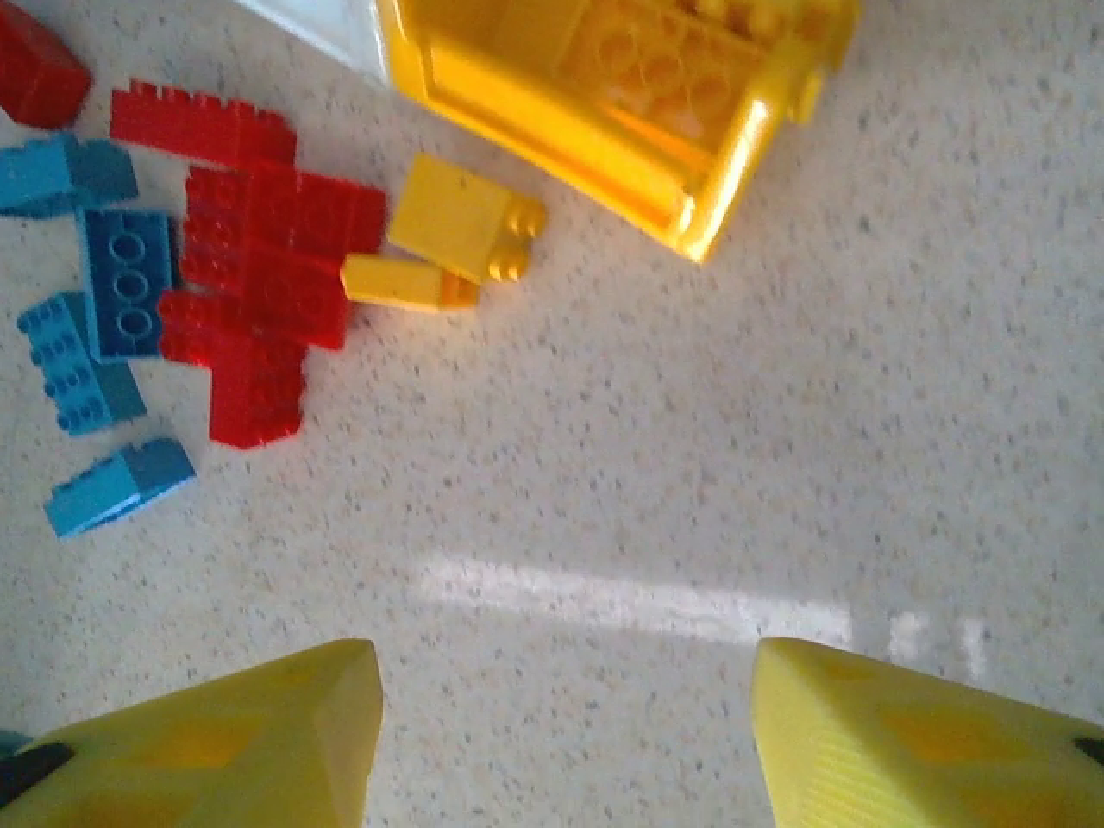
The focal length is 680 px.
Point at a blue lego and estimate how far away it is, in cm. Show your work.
Pixel: (94, 395)
Opposite edges: (53, 297), (106, 427)
Span in pixels = √((106 − 53)² + (427 − 297)²) = 140 px
Real span ≈ 6.3 cm
Distance from the camera = focal length × real span / span in pixels = 680 × 6.3 / 140 = 30.6 cm
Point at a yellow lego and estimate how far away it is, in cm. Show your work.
Pixel: (457, 219)
Opposite edges: (402, 197), (529, 251)
Span in pixels = √((529 − 402)² + (251 − 197)²) = 138 px
Real span ≈ 4.8 cm
Distance from the camera = focal length × real span / span in pixels = 680 × 4.8 / 138 = 23.7 cm
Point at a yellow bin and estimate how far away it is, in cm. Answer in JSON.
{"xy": [649, 102], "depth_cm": 20.8}
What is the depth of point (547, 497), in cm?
27.0
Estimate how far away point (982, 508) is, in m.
0.221
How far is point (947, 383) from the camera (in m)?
0.217
